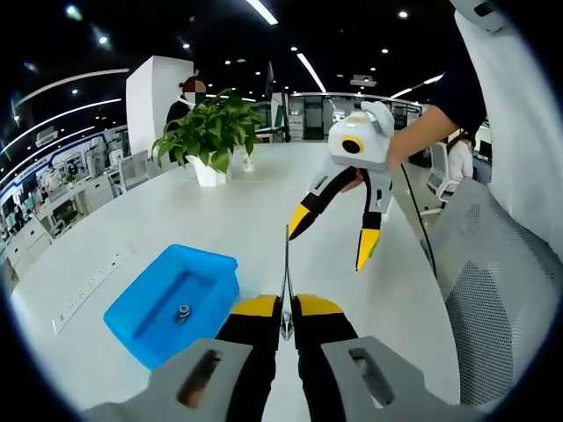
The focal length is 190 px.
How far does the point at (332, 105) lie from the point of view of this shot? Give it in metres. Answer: around 4.976 m
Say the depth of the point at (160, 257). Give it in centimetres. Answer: around 21.6 cm
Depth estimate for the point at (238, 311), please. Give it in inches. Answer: around 3.3 in
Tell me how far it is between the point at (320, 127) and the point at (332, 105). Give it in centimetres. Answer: around 85.6 cm
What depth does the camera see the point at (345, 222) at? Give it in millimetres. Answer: around 379 mm
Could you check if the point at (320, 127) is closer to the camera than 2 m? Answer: no
